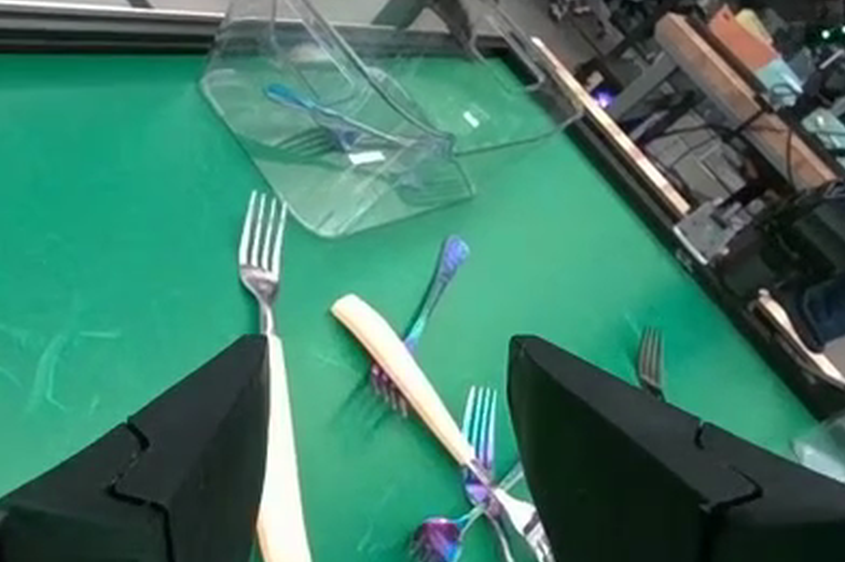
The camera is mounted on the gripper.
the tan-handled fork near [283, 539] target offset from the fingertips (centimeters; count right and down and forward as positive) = [-2.7, 14.7, 12.1]
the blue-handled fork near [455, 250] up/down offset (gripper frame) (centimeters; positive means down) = 11.7
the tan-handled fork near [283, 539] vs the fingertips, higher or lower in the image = lower
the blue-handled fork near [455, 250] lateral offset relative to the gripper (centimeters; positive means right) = 8.0
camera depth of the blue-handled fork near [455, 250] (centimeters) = 49.5
